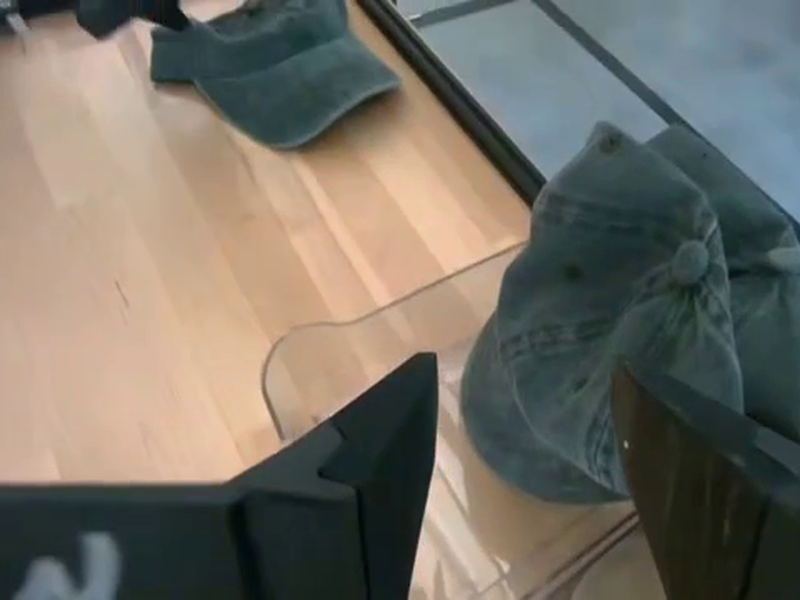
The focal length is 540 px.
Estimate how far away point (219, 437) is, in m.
0.350
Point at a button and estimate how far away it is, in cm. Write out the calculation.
Location: (689, 267)
Endpoints: (690, 240), (690, 284)
Size in the image = 284 − 240 = 44 px
Physical size ≈ 1.6 cm
Depth = focal length × physical size / size in the image = 540 × 1.6 / 44 = 19.6 cm
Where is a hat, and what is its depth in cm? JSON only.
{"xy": [615, 280], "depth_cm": 23.4}
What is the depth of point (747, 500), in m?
0.064
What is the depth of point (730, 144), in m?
1.884
